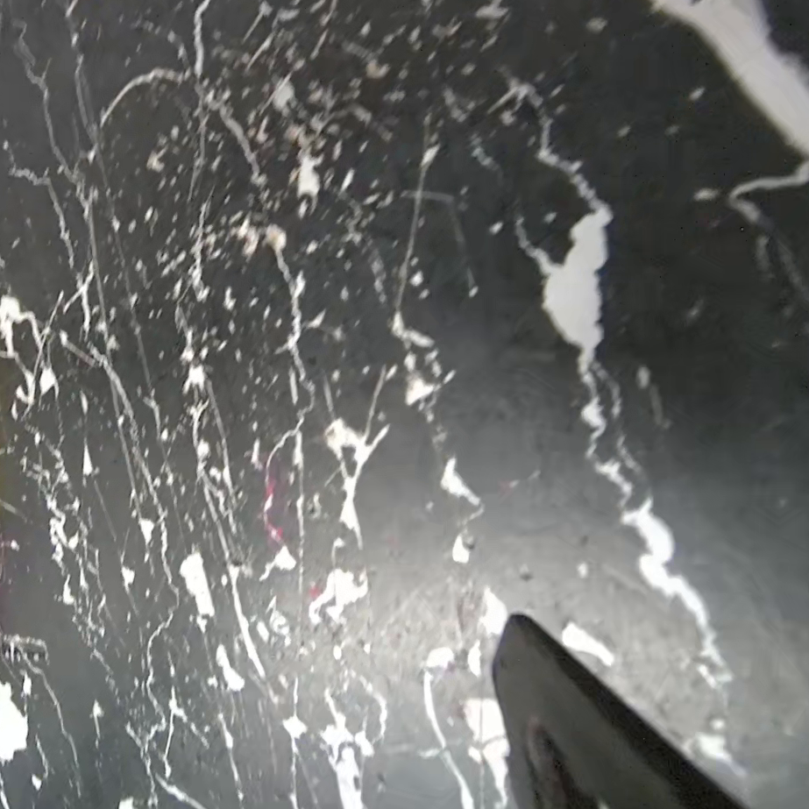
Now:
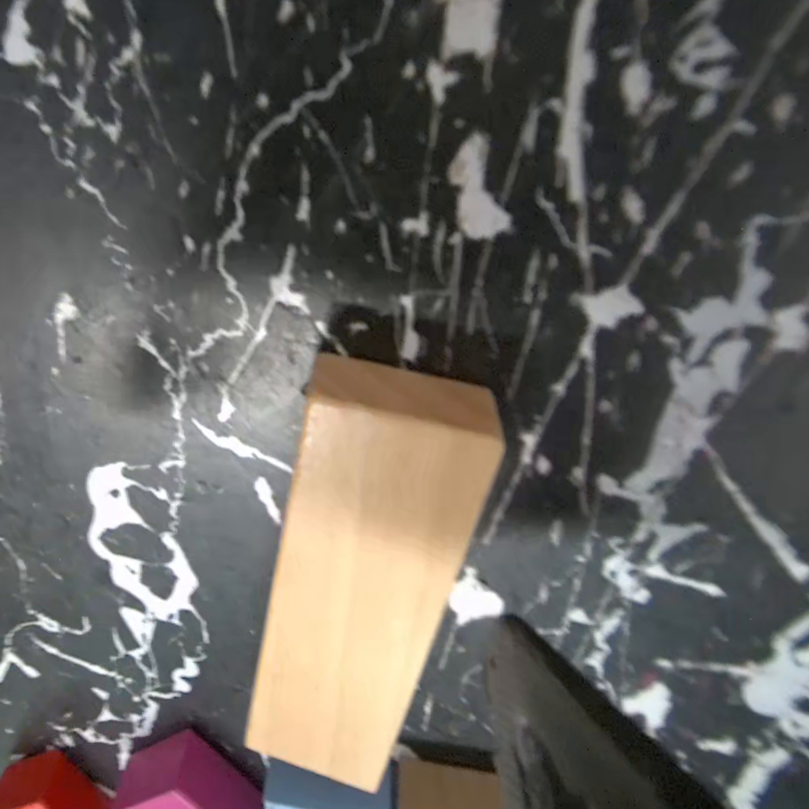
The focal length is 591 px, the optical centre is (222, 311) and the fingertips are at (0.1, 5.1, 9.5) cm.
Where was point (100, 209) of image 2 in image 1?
[102, 663]
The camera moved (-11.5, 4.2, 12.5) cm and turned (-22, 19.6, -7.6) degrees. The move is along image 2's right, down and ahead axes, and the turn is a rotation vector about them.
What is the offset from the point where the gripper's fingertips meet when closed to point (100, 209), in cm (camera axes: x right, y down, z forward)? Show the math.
Same point in image 1: (102, 663)
Lens distortion: small
Corrected for the turn = (102, 663) rotated by (22, -19.6, 7.6) degrees = (-134, 397)
Parallax in x = -134 − 100 = -234 px
Pixels from centre = -134 − 222 = -356 px
Depth = (focal length × move right − pixels from centre × move ahead) ÷ parallax = (591 × (-11.5) − (-356) × 12.5) ÷ (-234) = (-6796.5 − (-4450)) ÷ (-234) = -2346.5 ÷ (-234) = 10.0 cm
Right of the camera = (x − centre x) × depth ÷ focal length = (100 − 222) × 10.0 ÷ 591 = -2.1 cm
Down from the camera = (y − centre y) × depth ÷ focal length = (209 − 311) × 10.0 ÷ 591 = -1.7 cm
From the fingertips = (right, down, depth) − fingertips = (-2.1, -1.7, 10.0) − (0.1, 5.1, 9.5) = (-2.2, -6.8, 0.5) cm
Between the fingers? no
